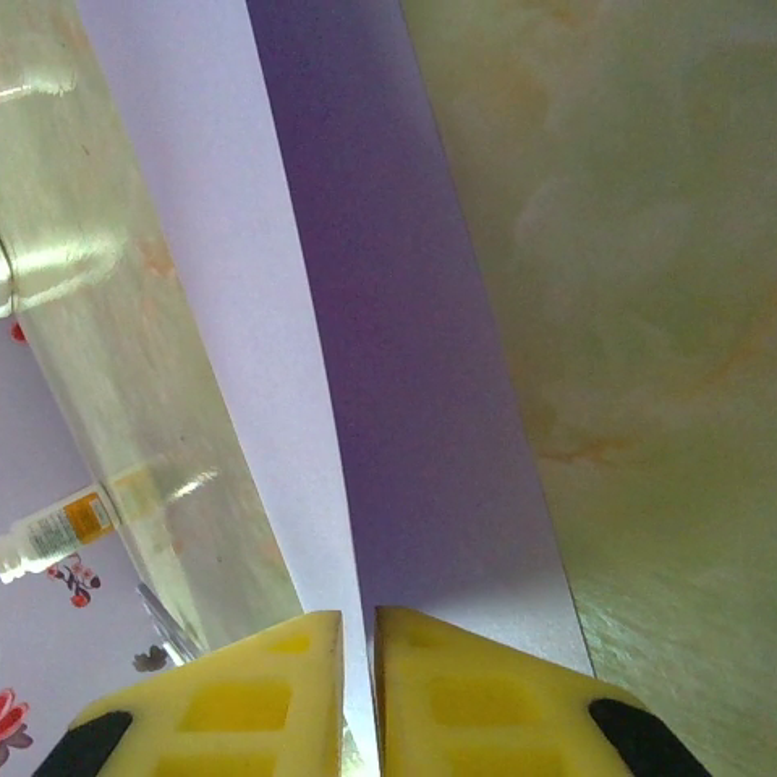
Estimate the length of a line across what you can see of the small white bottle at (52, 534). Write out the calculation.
Physical size ~ 4.5 cm
Endpoints: (41, 512), (63, 557)
Size in the image = sqrt((63 - 41)**2 + (557 - 512)**2) = 50 px
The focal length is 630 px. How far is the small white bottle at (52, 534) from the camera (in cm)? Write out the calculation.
Depth = focal length * physical size / size in the image = 630 * 4.5 / 50 = 56.7 cm
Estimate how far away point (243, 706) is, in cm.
7.2
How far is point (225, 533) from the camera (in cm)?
24.8
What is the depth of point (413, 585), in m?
0.116
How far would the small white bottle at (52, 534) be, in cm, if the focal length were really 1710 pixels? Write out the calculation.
Depth = focal length * physical size / size in the image = 1710 * 4.5 / 50 = 153.9 cm
